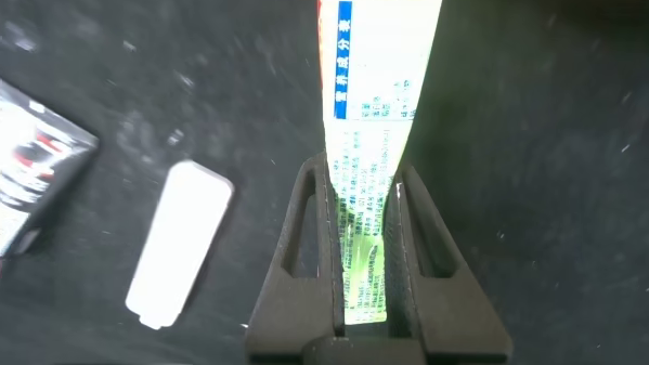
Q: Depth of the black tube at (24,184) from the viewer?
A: Approximately 8.4 in.
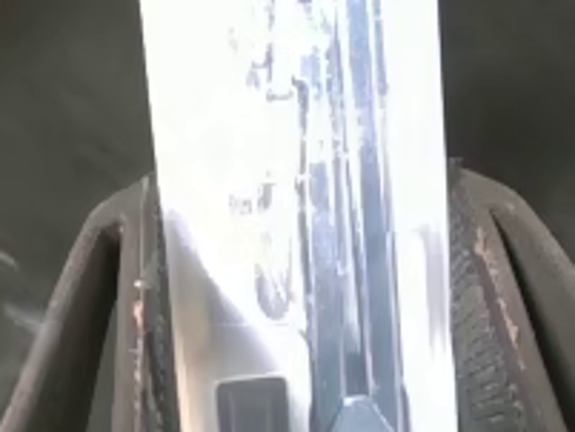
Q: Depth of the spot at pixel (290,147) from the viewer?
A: Approximately 4.4 in.
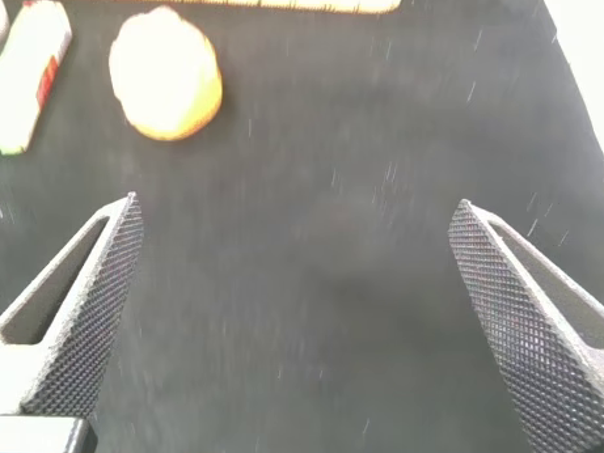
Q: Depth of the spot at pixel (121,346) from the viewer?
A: Approximately 9.2 in.
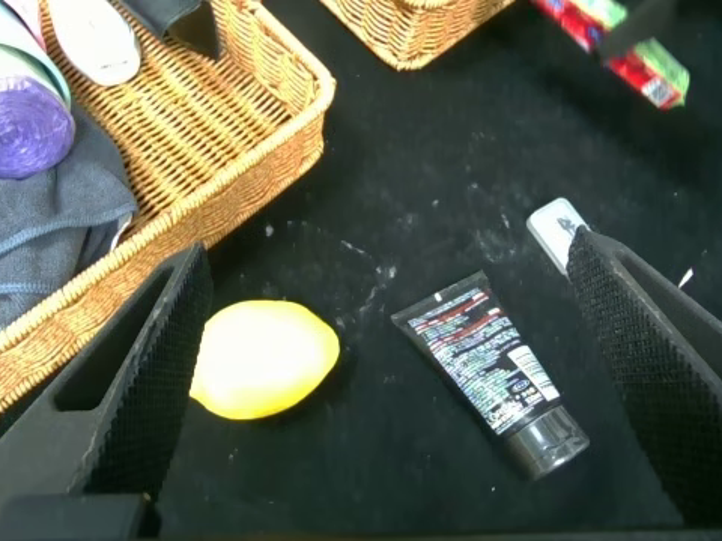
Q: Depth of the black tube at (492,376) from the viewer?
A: Approximately 11.7 in.
